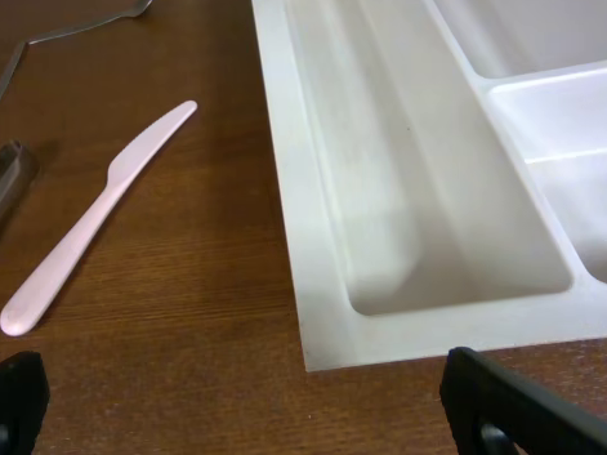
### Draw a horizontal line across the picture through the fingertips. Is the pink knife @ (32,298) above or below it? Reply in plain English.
The pink knife @ (32,298) appears above the fingertips in the picture.

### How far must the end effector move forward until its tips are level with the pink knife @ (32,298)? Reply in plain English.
Depth-wise, along the approach, the pink knife @ (32,298) lies in front of the fingers by 10.8 centimeters.

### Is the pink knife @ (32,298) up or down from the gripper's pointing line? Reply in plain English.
In gripper coordinates, pointing straight at the pink knife @ (32,298) requires the gripper to move down.

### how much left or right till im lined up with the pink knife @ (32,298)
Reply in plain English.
I need to move sideways to line up with the pink knife @ (32,298), and the move is 11.2 centimeters to the left.

